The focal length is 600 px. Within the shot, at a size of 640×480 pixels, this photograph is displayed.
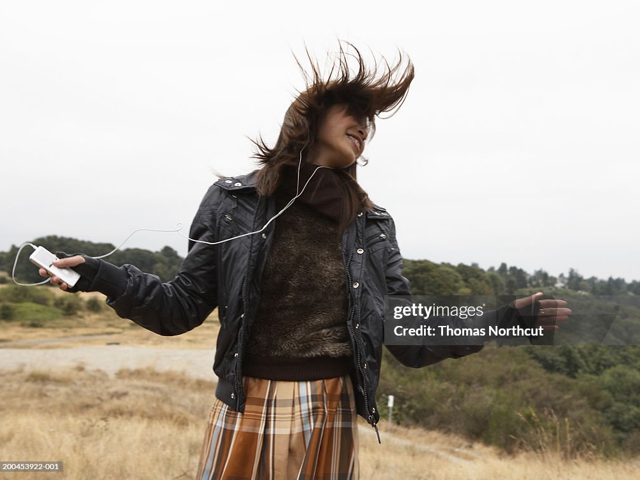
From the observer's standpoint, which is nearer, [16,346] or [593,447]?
[593,447]

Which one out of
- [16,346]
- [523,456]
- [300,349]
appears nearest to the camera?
[300,349]

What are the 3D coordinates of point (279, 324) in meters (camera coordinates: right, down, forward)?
(-0.14, 0.28, 2.02)

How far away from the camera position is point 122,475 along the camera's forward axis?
192 inches

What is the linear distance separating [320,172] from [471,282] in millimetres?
10870

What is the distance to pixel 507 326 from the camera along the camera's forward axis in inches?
85.0

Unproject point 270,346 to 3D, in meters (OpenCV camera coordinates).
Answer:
(-0.17, 0.36, 2.01)

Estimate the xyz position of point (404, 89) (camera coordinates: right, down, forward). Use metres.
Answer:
(0.32, -0.57, 2.27)

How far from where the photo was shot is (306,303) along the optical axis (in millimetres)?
2037

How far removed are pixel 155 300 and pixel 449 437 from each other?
62.6ft

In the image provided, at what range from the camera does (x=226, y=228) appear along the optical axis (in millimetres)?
2082

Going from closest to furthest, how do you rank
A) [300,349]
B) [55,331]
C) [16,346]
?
[300,349]
[16,346]
[55,331]

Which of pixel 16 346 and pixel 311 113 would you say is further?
pixel 16 346

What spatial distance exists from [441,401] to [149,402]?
12336 mm

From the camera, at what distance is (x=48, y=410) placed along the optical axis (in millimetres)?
13472

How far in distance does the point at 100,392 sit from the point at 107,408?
392cm

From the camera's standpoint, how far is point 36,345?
3429cm

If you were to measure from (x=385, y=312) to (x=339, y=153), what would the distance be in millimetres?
603

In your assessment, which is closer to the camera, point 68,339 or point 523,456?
point 523,456

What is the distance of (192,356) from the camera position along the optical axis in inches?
1313

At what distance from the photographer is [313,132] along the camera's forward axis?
222 cm

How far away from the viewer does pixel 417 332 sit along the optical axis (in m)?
2.20

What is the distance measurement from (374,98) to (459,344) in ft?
3.11
